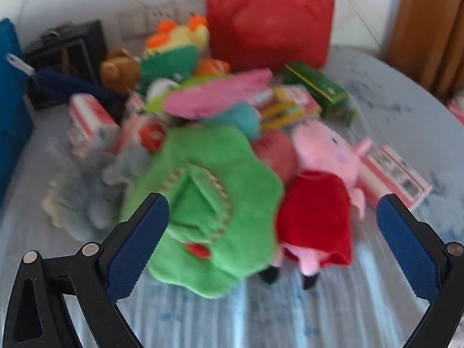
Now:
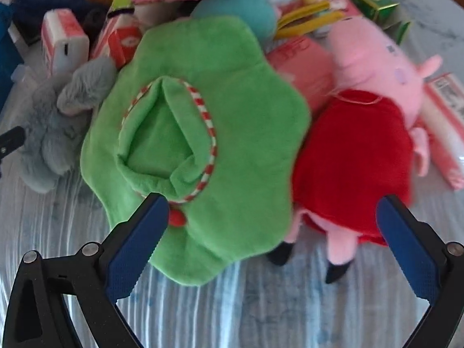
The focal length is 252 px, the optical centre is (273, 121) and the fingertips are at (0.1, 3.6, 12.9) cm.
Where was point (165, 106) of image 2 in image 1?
[193, 184]
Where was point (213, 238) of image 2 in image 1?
[229, 263]
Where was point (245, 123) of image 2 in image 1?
[246, 194]
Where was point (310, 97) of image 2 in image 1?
[282, 175]
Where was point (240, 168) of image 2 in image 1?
[245, 220]
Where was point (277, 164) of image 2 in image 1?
[266, 217]
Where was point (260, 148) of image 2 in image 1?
[256, 208]
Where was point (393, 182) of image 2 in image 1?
[340, 224]
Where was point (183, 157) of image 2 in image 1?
[207, 214]
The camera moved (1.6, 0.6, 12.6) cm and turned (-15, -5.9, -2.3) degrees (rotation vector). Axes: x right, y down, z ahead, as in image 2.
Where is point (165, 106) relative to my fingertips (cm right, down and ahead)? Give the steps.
Match in image 1: (193, 184)
Lens distortion: small
With the camera's turn undone = (193, 184) rotated by (15, 5.9, 2.3) degrees = (222, 113)
Disparity in x = 222 - 165 = 57 px
Pixels from centre = 222 - 273 = -51 px
Depth = (focal length * move right - pixels from centre * move ahead) / disparity = (252 * 1.6 - (-51) * 12.6) / 57 = (403.2 - (-642.6)) / 57 = 1045.8 / 57 = 18.3 cm
Right of the camera ~ -8.4 cm
Down from the camera ~ -1.2 cm
From the fingertips = (right, down, depth) - fingertips = (-8.4, -1.2, 18.3) - (0.1, 3.6, 12.9) = (-8.5, -4.8, 5.4) cm
Would the fingertips close on that exact spot? no
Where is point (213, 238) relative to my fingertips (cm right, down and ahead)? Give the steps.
Match in image 1: (229, 263)
Lens distortion: too large to triangulate
Depth by eye ~ 15.6 cm
Right of the camera ~ -4.1 cm
Down from the camera ~ 8.0 cm
From the fingertips = (right, down, depth) - fingertips = (-4.1, 8.0, 15.6) - (0.1, 3.6, 12.9) = (-4.2, 4.4, 2.7) cm
Would the fingertips close on that exact spot? no
